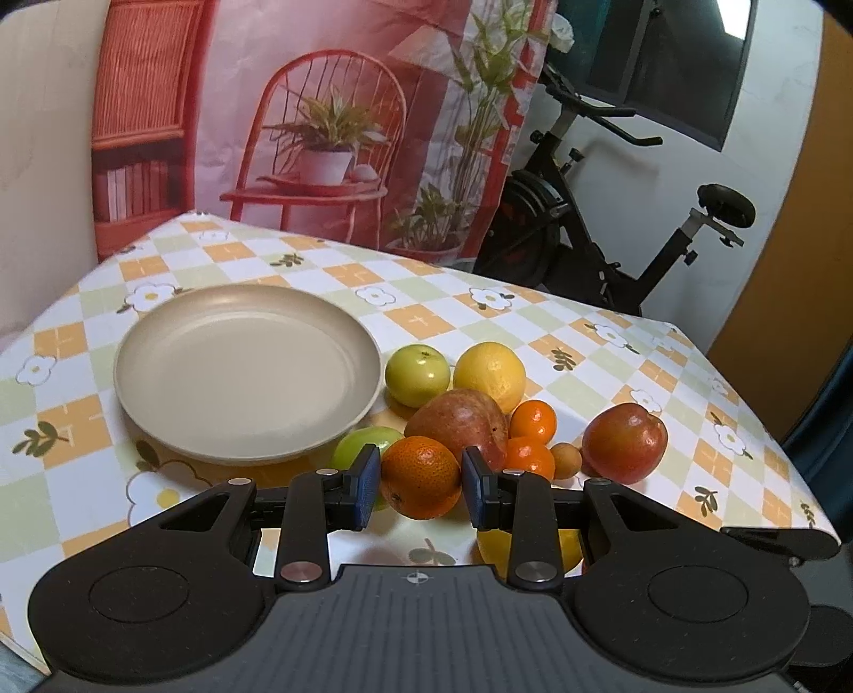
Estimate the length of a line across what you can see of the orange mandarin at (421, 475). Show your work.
True size ≈ 3.5 cm
Endpoints: (421, 436), (421, 520)
Size in the image = 520 − 436 = 84 px
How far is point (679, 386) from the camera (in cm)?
44.2
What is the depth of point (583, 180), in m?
1.436
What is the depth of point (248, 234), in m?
0.493
